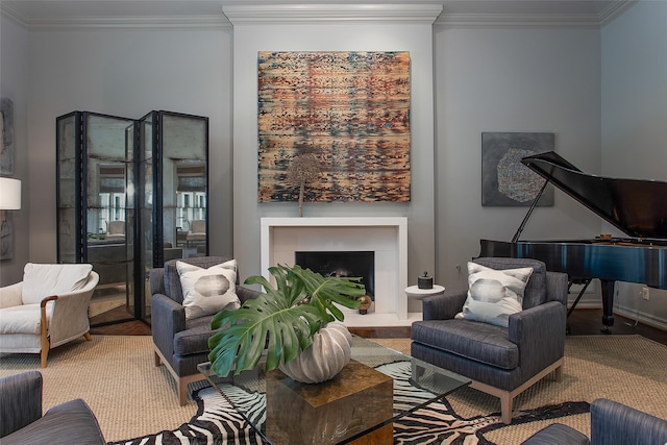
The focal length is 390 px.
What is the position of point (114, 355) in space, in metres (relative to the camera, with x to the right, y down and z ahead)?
(-1.84, 1.12, 3.23)

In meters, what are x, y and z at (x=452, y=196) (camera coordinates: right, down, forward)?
(1.46, -0.32, 4.71)

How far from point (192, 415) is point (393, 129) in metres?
3.48

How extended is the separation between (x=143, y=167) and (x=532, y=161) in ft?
12.8

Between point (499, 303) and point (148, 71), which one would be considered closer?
point (499, 303)

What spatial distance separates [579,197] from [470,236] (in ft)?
4.52

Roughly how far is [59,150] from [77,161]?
0.33m

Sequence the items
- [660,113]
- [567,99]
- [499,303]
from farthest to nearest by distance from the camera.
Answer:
[567,99], [660,113], [499,303]

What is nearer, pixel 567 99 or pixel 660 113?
pixel 660 113

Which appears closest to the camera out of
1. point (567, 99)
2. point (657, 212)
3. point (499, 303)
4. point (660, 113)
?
point (499, 303)

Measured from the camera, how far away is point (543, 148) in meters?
4.73

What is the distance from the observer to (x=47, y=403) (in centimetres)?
241

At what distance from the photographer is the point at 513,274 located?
2607mm

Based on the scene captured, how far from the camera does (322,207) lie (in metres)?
4.52

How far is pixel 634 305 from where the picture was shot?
430 cm

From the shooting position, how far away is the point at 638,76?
168 inches

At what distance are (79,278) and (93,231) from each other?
32.7 inches

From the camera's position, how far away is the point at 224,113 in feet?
15.3

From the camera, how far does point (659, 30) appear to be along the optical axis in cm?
397

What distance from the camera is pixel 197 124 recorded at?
13.6 feet

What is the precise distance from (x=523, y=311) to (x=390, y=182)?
2.37m

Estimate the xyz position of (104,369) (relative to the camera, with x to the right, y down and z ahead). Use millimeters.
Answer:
(-1752, 1125, 2953)

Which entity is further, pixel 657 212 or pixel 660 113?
pixel 660 113
